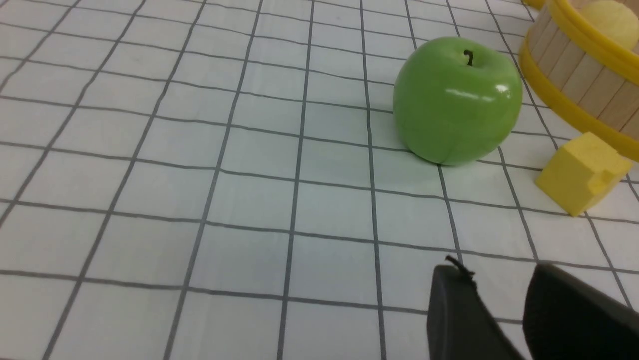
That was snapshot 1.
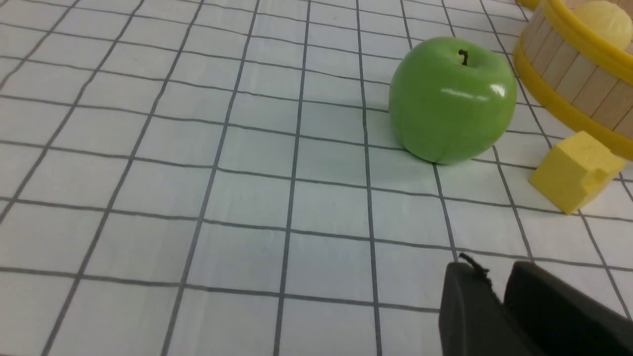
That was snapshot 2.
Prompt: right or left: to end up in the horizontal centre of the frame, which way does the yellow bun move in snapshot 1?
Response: left

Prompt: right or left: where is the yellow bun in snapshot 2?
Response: right

